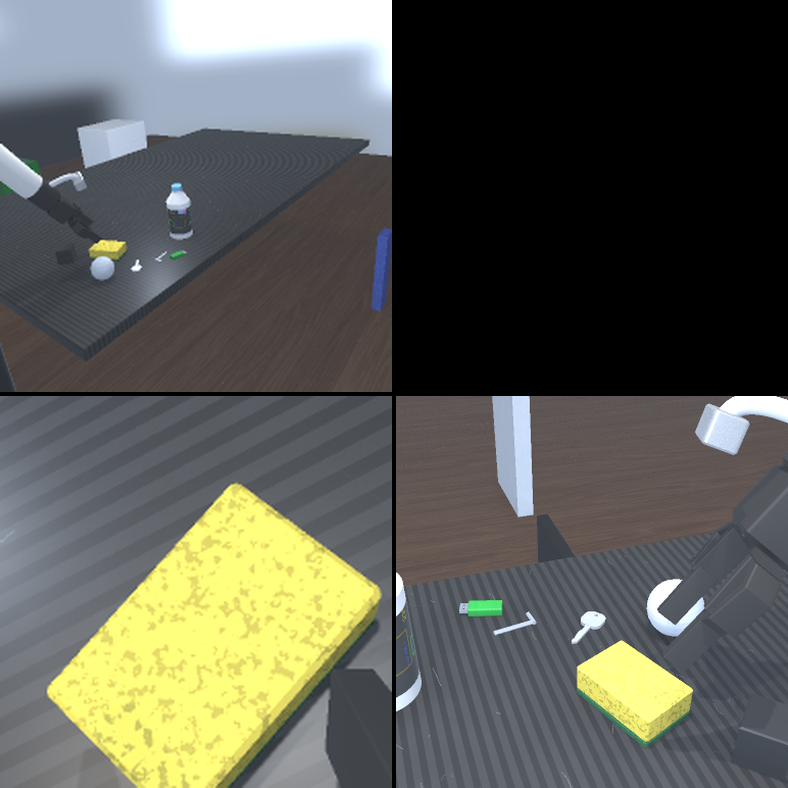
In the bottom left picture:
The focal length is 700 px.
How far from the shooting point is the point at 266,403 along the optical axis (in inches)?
9.91

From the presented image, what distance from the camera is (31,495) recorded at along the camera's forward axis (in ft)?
0.850

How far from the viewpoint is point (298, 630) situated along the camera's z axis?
0.194m

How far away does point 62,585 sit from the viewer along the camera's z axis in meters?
0.247

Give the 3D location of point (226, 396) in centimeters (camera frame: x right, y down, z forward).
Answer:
(1.1, -7.1, 25.5)

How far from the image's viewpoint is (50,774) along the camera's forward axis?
0.229m

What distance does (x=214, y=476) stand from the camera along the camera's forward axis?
247 mm

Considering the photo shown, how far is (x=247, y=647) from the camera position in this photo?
196 mm

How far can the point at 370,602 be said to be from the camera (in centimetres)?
19.4

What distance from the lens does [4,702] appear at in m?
0.238

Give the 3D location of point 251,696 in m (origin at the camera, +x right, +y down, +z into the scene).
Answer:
(0.015, 0.028, 0.192)
